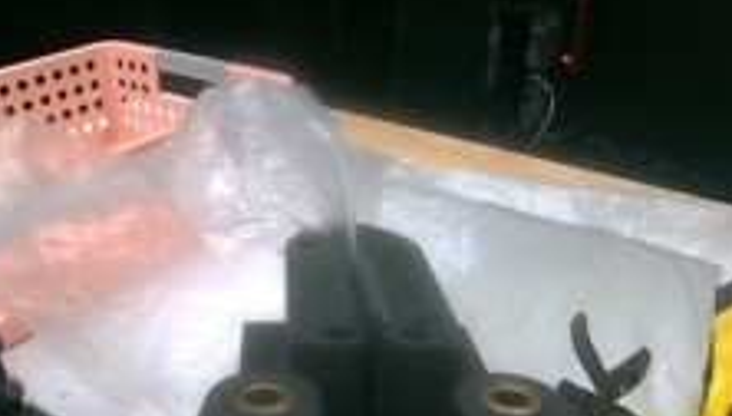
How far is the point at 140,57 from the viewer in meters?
0.551

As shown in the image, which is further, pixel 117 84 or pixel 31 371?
pixel 117 84

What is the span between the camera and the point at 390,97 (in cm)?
157.6

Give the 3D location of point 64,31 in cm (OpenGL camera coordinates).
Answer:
(-59.0, 34.5, -137.3)

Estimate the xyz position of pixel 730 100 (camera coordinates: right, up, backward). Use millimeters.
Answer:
(790, 230, -1680)

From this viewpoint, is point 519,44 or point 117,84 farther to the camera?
point 519,44

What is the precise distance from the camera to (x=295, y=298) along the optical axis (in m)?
0.090

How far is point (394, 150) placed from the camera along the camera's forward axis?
23.78 inches

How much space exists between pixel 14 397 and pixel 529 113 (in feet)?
6.216

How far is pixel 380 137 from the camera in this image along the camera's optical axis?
0.632 m

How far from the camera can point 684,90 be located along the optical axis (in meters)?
1.773

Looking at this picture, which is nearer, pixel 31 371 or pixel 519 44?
pixel 31 371

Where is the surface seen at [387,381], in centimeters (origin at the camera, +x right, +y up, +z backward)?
(0.2, -1.9, -7.8)

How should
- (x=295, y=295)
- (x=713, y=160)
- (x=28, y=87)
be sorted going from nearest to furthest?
(x=295, y=295), (x=28, y=87), (x=713, y=160)

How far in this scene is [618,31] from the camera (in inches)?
75.17

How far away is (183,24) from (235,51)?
14.2 cm

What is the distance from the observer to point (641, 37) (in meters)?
1.850

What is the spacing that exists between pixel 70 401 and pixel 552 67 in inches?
74.72

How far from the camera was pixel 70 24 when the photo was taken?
1.380 m

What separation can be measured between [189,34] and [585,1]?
1.024 meters

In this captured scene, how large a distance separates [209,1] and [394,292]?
1632mm

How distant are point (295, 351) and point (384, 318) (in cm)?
1.2

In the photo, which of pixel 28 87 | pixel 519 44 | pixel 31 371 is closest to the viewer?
pixel 31 371
